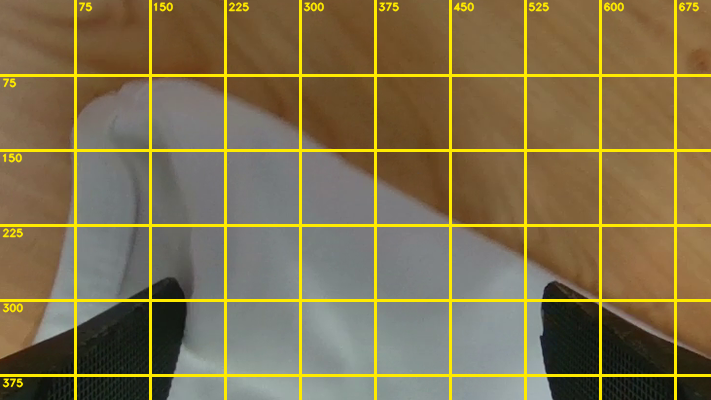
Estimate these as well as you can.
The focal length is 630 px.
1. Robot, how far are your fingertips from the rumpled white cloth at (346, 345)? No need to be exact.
24 mm.
